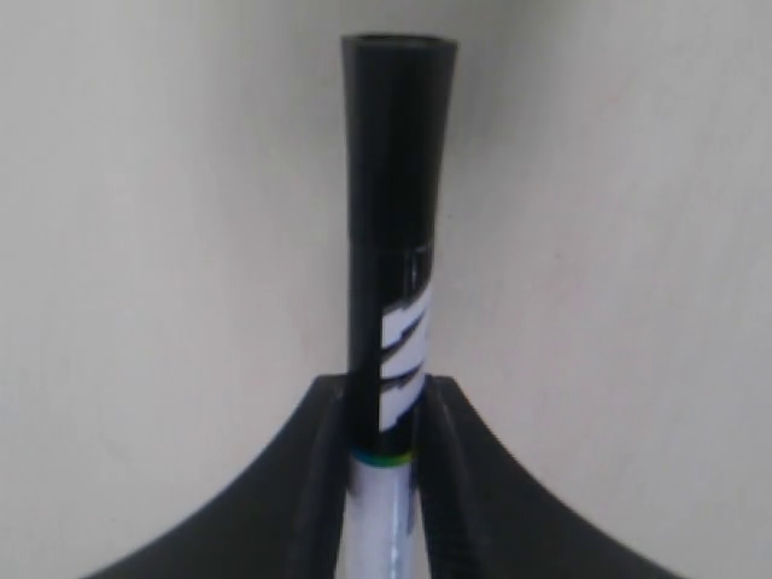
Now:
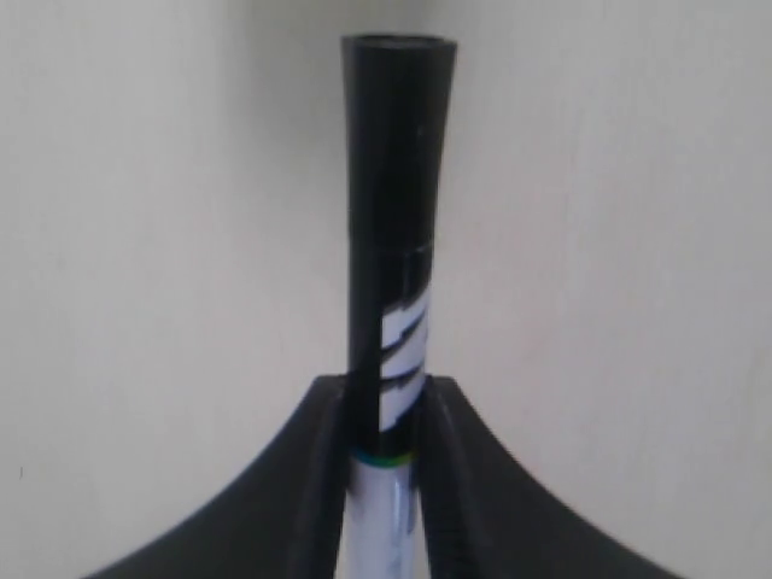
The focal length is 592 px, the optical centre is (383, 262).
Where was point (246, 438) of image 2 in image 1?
[173, 249]
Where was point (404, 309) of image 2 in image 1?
moved
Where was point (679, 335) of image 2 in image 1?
out of view
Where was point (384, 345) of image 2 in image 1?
moved
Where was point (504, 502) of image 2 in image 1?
on the gripper
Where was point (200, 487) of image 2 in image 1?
[104, 321]
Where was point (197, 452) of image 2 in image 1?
[102, 270]
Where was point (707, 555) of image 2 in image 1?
[770, 419]
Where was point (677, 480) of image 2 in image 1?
[751, 314]
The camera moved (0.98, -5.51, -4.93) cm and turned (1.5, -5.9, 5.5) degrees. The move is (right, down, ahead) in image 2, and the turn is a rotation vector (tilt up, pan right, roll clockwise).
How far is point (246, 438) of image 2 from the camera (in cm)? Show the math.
Same point in image 1: (173, 249)
Lens distortion: small
Without the rotation = (173, 249) rotated by (-1.5, 5.9, -5.5) degrees = (240, 281)
Parallax in y = 281 - 438 = -157 px
Pixels from centre = 281 - 262 = 19 px
Depth = (focal length * move down - pixels from centre * move ahead) / parallax = (592 * (-5.51) - 19 * (-4.93)) / (-157) = (-3261.92 - (-93.67)) / (-157) = -3168.25 / (-157) = 20.2 cm
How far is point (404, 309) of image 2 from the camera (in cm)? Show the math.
Same point in image 1: it moved, so can't triangulate
Depth: about 8.9 cm
